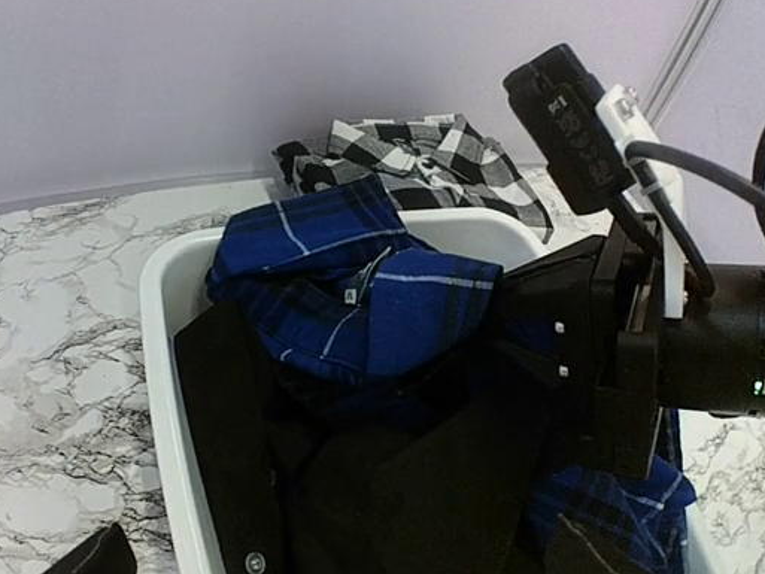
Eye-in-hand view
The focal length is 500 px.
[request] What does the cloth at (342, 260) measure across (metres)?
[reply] 0.095 m.
